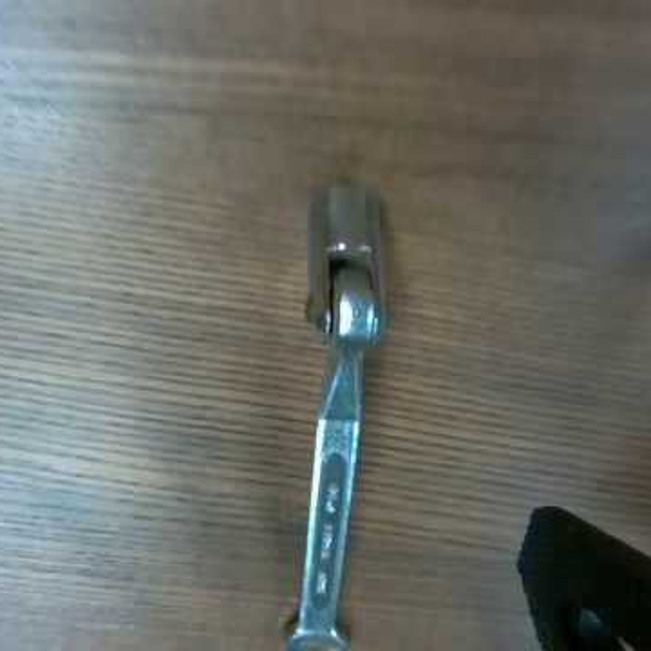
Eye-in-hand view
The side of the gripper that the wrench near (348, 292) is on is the right.
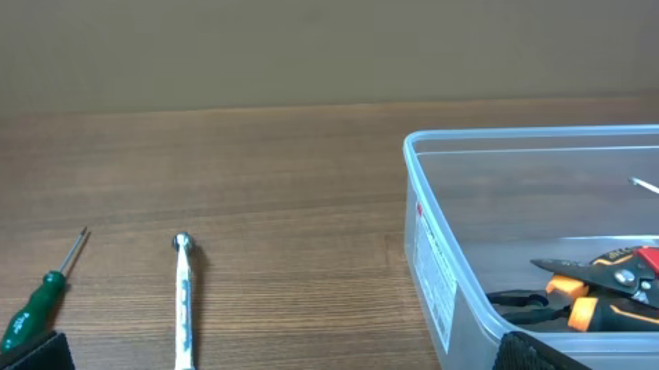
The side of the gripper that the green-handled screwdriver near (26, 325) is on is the left.
